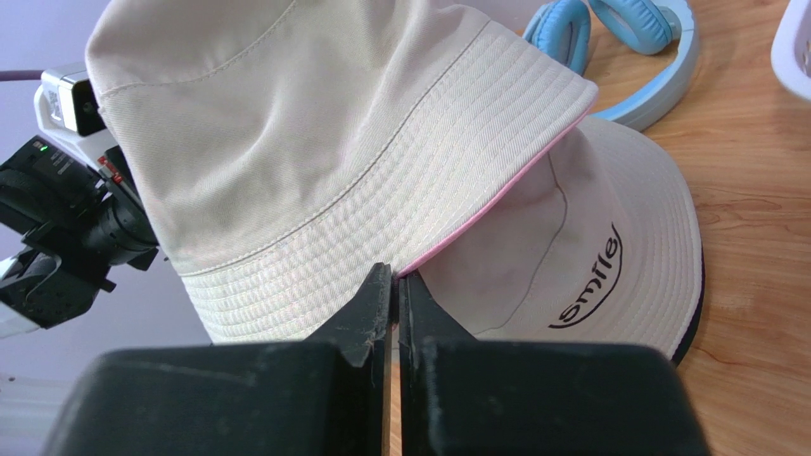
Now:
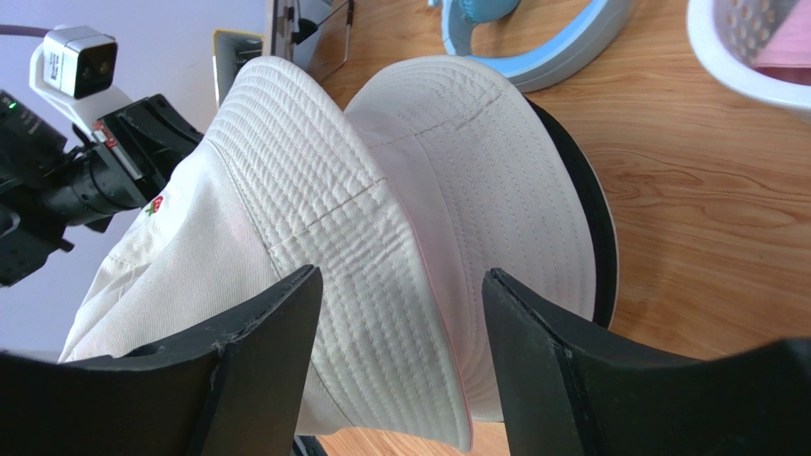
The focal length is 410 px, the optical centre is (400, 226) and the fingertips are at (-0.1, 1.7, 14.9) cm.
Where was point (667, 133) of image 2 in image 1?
[738, 172]
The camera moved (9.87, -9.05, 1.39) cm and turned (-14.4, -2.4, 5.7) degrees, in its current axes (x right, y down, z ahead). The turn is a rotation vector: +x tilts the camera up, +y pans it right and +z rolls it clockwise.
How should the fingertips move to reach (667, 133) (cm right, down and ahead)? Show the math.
Same point in image 1: (738, 172)
Lens distortion: small
Without the rotation = (738, 172) rotated by (14.4, 2.4, -5.7) degrees = (784, 17)
Disparity in x = 784 − 667 = 117 px
Pixels from centre = 784 − 400 = 384 px
Depth = (focal length × move right − pixels from centre × move ahead) / disparity = (410 × 9.87 − 384 × 1.39) / 117 = (4046.7 − 533.76) / 117 = 3512.94 / 117 = 30.0 cm
Right of the camera ≈ 19.8 cm
Down from the camera ≈ -6.9 cm
From the fingertips = (right, down, depth) − fingertips = (19.8, -6.9, 30.0) − (-0.1, 1.7, 14.9) = (19.9, -8.6, 15.1) cm
Would the fingertips close on that exact spot? no
